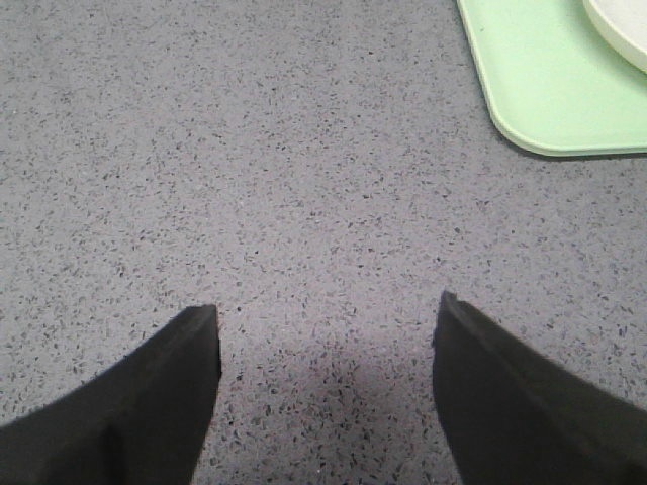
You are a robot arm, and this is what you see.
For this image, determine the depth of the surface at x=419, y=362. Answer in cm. 23.1
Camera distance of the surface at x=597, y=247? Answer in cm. 26.2
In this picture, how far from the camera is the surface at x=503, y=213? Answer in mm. 273
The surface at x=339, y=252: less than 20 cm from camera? no
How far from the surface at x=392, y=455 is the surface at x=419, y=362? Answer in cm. 4.2
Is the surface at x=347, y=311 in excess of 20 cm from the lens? yes
